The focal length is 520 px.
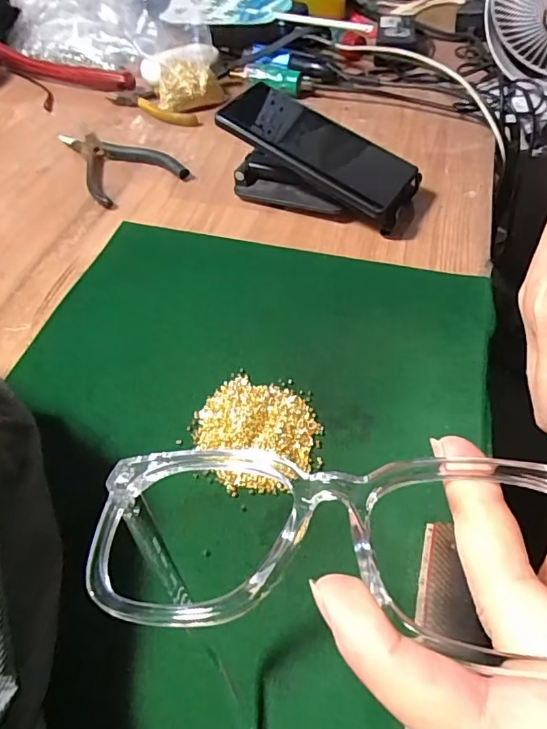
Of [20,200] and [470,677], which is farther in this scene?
[20,200]

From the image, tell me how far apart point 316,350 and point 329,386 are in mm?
32

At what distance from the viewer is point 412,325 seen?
36.1cm

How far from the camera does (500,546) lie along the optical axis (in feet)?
0.410

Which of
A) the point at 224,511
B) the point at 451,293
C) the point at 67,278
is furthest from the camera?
the point at 67,278

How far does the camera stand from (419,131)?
20.52 inches

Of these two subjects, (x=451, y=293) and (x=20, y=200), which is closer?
(x=451, y=293)

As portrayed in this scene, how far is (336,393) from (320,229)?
17.0 centimetres

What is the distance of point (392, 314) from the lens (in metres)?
0.368

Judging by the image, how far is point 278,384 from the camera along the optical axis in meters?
0.337

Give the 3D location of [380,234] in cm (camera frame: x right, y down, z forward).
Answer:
(8.8, -10.7, 42.1)

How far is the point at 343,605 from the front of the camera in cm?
11.2

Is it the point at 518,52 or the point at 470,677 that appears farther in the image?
the point at 518,52

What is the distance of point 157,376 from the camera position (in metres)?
0.350

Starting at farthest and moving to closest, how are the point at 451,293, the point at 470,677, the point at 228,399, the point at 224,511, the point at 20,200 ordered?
the point at 20,200, the point at 451,293, the point at 228,399, the point at 224,511, the point at 470,677

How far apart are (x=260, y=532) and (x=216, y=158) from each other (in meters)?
0.377

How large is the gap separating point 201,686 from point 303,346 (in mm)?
206

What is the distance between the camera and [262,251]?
42.2 cm

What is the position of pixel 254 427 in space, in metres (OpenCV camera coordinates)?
(-0.011, 0.038, 0.310)

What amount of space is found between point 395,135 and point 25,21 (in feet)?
1.686

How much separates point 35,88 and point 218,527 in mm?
595

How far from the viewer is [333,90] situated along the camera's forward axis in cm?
55.8

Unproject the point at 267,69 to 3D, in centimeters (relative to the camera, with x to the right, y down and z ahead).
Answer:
(-0.7, -32.9, 56.7)
